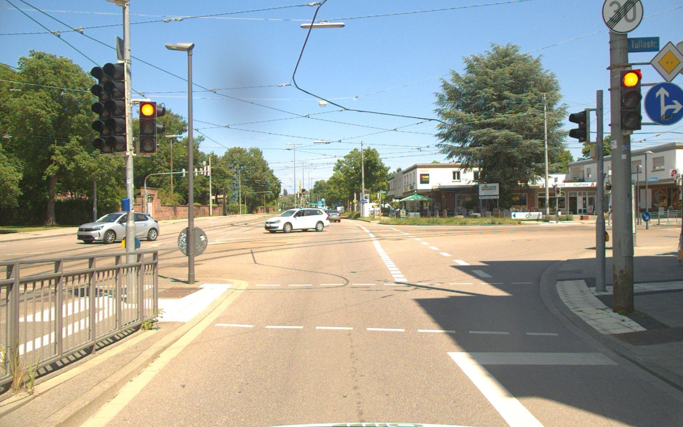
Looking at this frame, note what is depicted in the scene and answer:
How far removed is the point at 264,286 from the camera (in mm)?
11505

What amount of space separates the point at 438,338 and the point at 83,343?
3.91 m

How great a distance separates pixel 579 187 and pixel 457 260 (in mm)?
60632

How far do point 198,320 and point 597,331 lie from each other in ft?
17.4

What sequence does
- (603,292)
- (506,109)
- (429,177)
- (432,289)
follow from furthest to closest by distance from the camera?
(429,177) > (506,109) > (432,289) > (603,292)

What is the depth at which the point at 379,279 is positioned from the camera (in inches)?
495

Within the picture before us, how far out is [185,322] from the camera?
7703 mm

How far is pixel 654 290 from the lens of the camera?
9.90 metres

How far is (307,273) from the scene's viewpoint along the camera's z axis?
45.2 ft

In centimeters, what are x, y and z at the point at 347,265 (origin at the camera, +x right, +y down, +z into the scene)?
(0, 143, 1539)

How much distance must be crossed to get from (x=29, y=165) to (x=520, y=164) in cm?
4662

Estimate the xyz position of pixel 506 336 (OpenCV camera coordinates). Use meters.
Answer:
(1.99, 1.50, 7.17)

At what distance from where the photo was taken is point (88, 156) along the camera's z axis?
48269 mm

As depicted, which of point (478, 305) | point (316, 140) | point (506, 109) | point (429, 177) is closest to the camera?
point (478, 305)

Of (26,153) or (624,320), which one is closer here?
(624,320)

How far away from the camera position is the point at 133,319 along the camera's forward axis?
6.92m

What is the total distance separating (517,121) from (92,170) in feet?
133

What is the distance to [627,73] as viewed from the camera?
799 cm

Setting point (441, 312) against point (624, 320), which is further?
point (441, 312)

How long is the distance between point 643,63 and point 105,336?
787 centimetres

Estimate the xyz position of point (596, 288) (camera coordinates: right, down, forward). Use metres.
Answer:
(4.62, 1.38, 10.65)

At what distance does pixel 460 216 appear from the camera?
6001cm

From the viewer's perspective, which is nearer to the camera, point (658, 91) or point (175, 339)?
point (175, 339)
